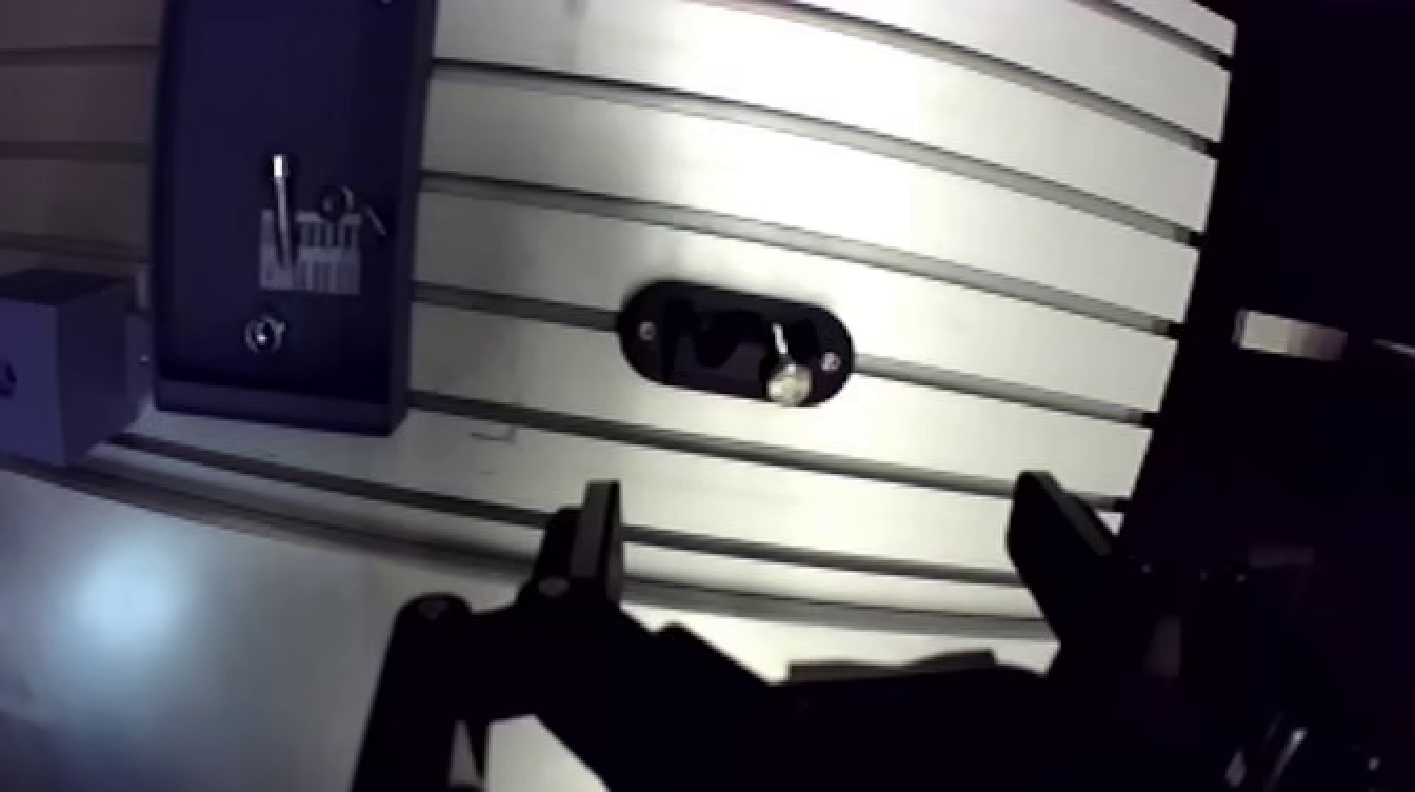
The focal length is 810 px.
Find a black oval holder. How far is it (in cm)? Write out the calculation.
Position in the image: (689, 329)
Edge pixels: (618, 325), (853, 363)
Apparent span = √((853 − 618)² + (363 − 325)²) = 238 px
Actual span ≈ 10.4 cm
Depth = focal length × actual span ÷ apparent span = 810 × 10.4 ÷ 238 = 35.4 cm
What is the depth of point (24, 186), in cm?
31.4
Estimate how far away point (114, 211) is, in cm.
32.4
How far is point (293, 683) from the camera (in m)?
0.391
